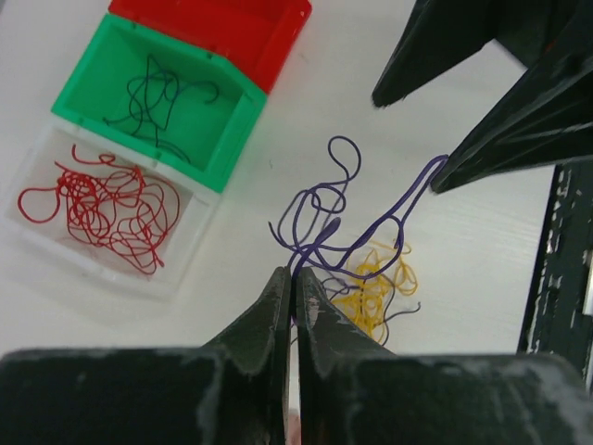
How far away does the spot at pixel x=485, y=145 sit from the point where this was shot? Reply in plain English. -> Roughly 17.9 cm.
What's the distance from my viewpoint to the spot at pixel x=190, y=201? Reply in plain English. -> It's 41.1 cm away.
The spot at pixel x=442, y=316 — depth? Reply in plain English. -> Depth: 42.2 cm.
